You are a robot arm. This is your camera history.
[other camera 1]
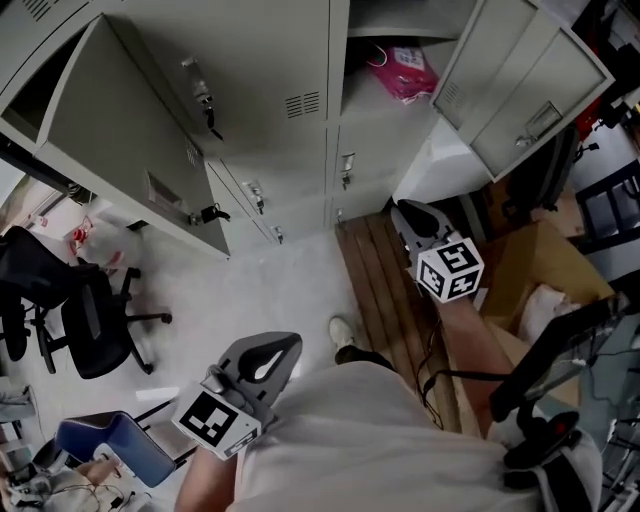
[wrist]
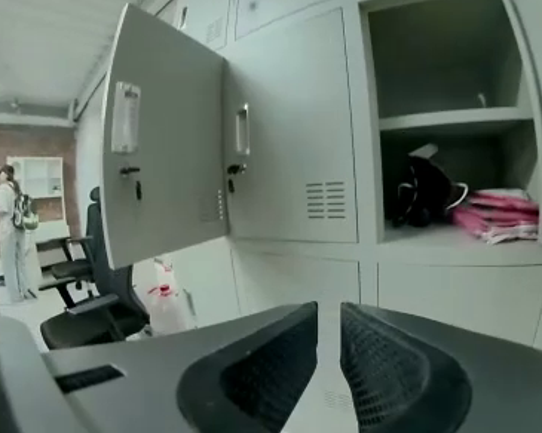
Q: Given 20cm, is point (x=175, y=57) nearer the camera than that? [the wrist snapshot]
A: no
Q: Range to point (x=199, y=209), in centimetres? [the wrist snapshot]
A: Maybe 44.6cm.
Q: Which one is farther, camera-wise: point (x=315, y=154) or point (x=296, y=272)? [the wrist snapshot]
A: The farther one is point (x=296, y=272).
